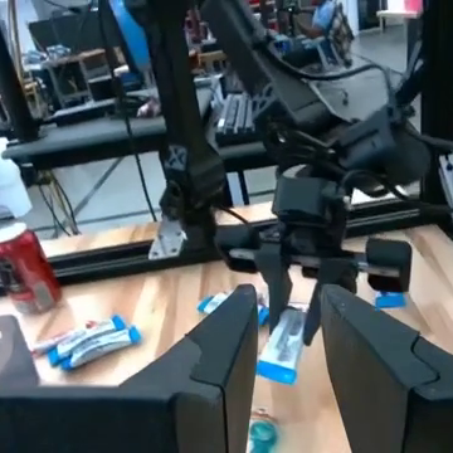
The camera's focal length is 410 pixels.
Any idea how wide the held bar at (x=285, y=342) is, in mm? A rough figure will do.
Around 30 millimetres
